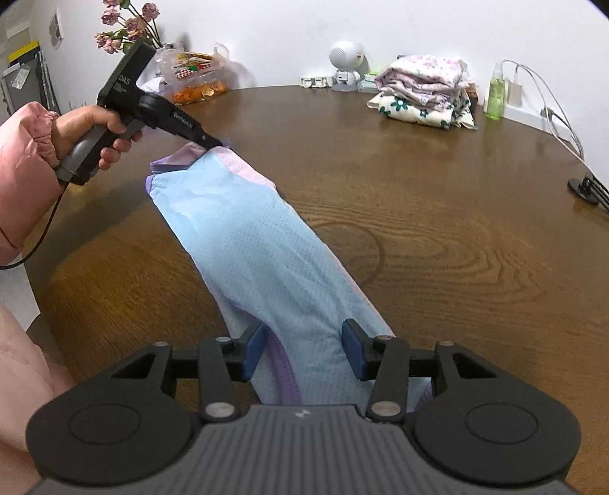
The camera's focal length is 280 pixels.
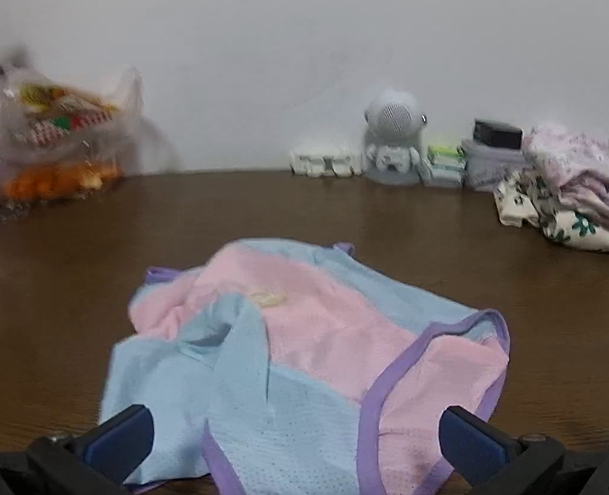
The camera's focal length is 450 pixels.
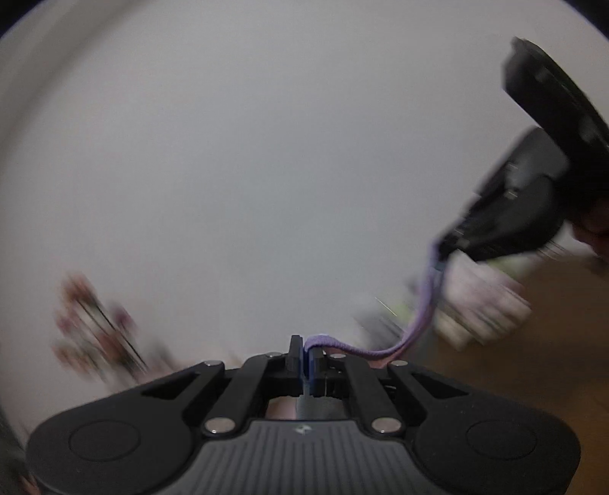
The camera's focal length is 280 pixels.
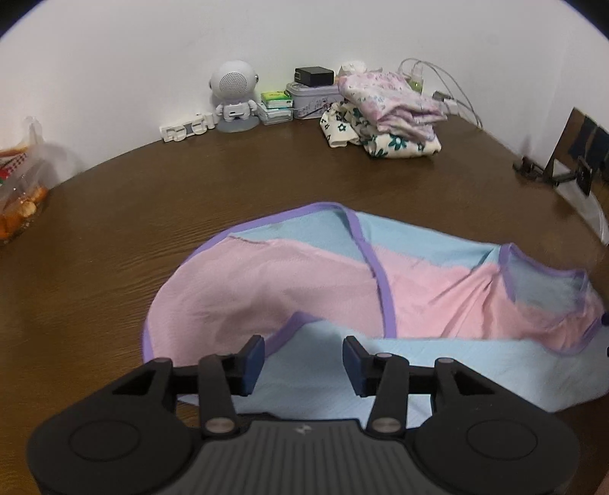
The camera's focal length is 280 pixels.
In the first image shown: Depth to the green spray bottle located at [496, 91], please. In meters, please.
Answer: 0.390 m
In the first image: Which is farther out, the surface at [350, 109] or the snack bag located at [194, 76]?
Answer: the snack bag located at [194, 76]
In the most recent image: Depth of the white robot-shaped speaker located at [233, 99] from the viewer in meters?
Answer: 0.418 m
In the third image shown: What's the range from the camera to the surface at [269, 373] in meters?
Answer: 0.101 m
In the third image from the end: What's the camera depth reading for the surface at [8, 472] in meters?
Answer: 0.070 m
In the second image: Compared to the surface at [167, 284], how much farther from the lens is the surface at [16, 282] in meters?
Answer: 0.054 m
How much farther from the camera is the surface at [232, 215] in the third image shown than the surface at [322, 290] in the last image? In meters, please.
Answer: 0.529 m
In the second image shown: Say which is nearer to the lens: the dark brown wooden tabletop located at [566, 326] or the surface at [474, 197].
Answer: the dark brown wooden tabletop located at [566, 326]
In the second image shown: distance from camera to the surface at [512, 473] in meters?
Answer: 0.073 m
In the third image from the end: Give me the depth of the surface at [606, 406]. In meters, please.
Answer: 0.224 m
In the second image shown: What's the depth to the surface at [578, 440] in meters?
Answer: 0.204 m
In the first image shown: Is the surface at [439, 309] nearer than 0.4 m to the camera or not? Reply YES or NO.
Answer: YES
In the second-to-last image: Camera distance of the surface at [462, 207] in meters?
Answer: 0.701 m
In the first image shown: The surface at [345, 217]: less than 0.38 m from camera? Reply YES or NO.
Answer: YES
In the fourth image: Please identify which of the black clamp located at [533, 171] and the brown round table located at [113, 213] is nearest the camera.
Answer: the brown round table
